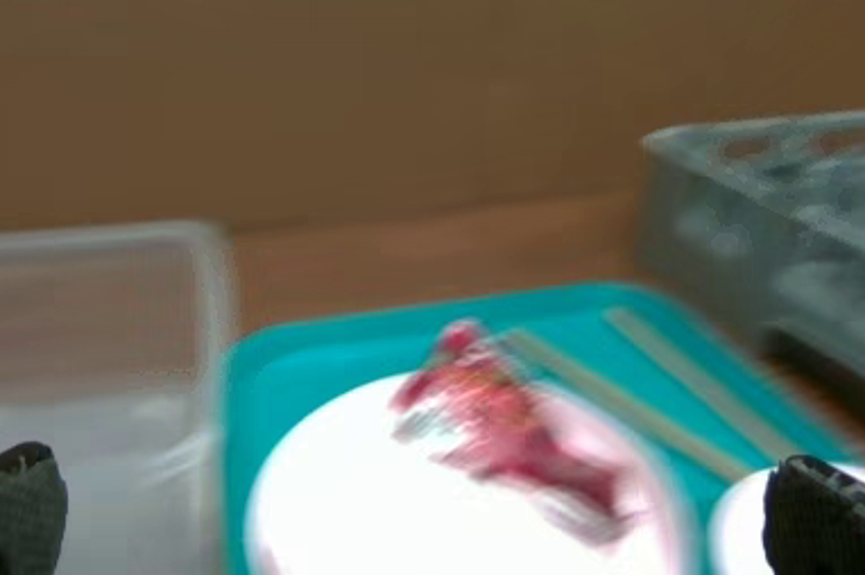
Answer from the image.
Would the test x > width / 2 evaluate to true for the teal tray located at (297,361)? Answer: no
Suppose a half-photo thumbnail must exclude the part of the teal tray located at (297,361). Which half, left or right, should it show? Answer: right
